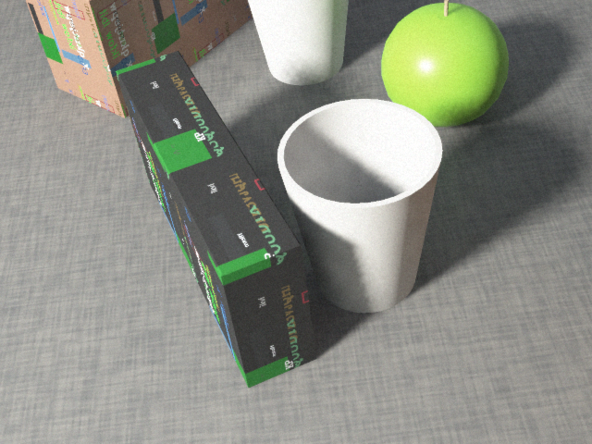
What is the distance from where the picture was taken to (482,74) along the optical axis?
19.58 inches

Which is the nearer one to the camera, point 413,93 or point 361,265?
point 361,265

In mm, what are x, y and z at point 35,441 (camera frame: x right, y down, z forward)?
(-127, 107, 412)

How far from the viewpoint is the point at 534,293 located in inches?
17.53

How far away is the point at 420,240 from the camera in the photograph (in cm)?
42.1

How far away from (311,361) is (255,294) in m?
0.07

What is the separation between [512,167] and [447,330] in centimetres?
13.1

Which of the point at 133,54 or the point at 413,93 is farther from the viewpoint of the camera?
the point at 133,54

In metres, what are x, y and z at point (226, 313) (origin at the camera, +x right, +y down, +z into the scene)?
(-0.032, 0.042, 0.392)

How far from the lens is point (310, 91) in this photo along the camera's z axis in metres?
0.59

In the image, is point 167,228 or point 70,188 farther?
point 70,188

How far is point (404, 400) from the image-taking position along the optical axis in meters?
0.41

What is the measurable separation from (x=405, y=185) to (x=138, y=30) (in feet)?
0.75

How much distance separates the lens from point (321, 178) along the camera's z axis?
0.45m

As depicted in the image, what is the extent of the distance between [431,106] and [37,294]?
25.5 cm

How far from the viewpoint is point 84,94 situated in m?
0.60

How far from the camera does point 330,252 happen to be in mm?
409
